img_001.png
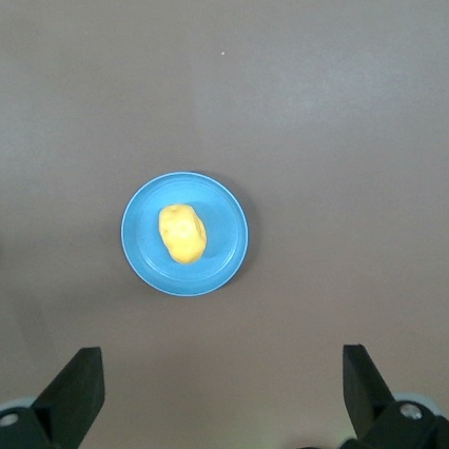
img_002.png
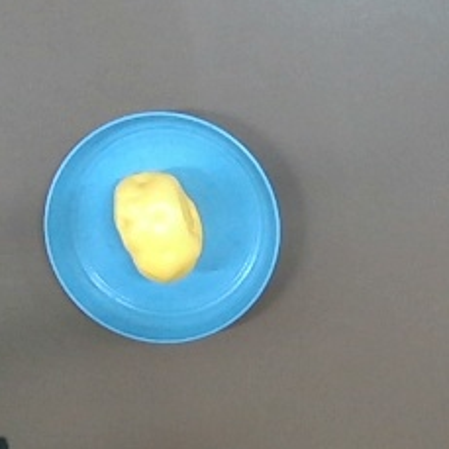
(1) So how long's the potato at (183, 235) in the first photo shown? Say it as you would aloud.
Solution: nine centimetres
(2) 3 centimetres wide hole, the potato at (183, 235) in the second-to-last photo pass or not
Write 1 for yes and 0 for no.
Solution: 0
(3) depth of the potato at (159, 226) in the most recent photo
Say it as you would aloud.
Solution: fifty-nine centimetres
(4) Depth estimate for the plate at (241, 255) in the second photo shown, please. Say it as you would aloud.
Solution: sixty-four centimetres
